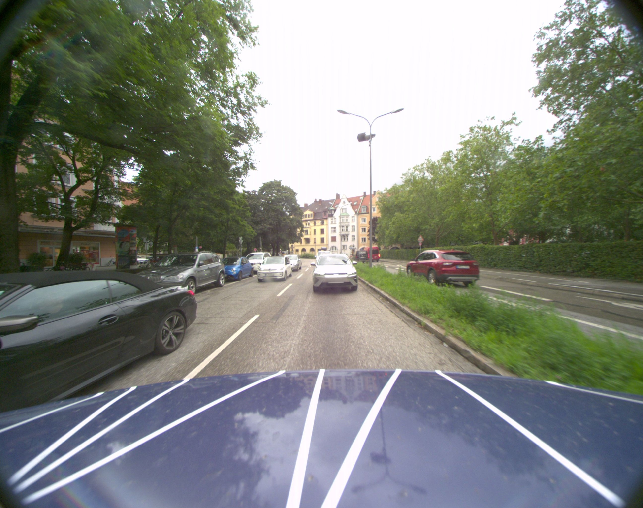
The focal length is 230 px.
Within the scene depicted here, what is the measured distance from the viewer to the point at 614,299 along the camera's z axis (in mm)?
7756

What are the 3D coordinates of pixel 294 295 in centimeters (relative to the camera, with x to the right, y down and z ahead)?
(-111, 155, 895)

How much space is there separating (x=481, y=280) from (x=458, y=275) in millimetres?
870

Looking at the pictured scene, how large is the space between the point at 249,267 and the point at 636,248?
19384 mm

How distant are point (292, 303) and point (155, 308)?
4.60m

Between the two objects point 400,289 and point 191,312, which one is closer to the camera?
point 191,312

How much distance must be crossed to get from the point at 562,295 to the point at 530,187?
8.45m

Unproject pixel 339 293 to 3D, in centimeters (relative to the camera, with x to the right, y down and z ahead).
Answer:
(70, 150, 927)

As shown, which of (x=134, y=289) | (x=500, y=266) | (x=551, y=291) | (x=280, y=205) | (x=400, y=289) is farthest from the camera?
(x=280, y=205)

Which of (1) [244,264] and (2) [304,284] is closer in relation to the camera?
(2) [304,284]

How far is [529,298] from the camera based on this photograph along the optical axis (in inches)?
325

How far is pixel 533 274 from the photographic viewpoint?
14406 millimetres

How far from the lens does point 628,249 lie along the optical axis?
392 inches

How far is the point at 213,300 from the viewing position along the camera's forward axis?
864cm

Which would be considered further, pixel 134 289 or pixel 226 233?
pixel 226 233

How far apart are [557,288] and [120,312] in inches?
580

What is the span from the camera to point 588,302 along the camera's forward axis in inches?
301

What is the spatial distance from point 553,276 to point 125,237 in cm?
3026

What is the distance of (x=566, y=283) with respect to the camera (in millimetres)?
11066

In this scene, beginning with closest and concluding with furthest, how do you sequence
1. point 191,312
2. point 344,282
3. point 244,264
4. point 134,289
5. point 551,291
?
point 134,289 < point 191,312 < point 344,282 < point 551,291 < point 244,264

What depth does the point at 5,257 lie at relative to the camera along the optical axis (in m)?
7.70

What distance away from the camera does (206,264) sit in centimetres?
998

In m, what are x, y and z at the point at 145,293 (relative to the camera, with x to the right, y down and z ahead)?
(-2.79, 0.58, 3.56)
